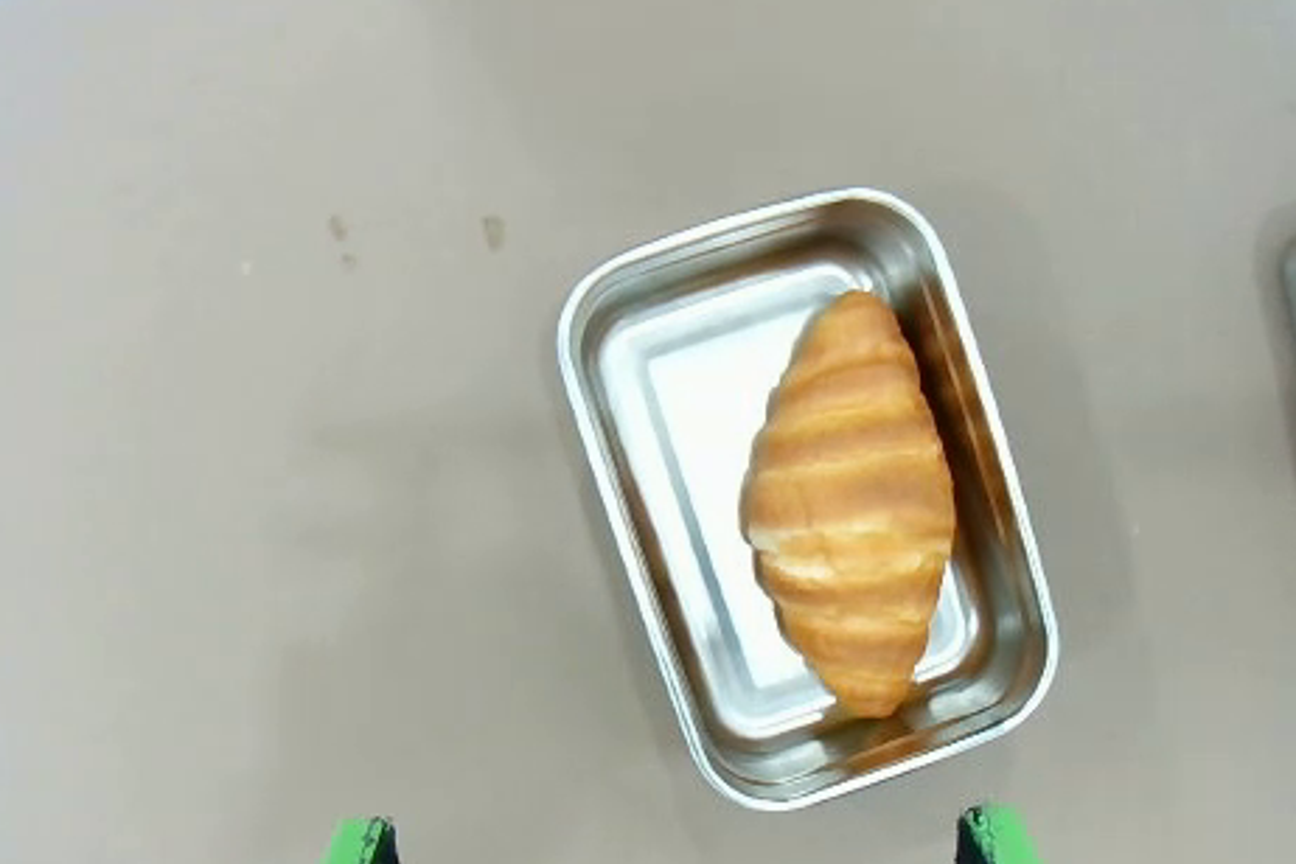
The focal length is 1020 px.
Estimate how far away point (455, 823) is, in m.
0.375
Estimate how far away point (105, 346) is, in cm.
35.2
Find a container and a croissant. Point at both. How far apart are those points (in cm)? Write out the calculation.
Container: pixel (680, 332), depth ≈ 35.6 cm
Croissant: pixel (848, 509), depth ≈ 32.1 cm
Difference in the image plane ≈ 8.3 cm
Depth difference = 35.6 - 32.1 = 3.5 cm
Straight-line distance = sqrt(difference in the image plane^2 + depth difference^2) = sqrt(8.3^2 + 3.5^2) = 9.0 cm
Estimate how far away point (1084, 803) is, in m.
0.381
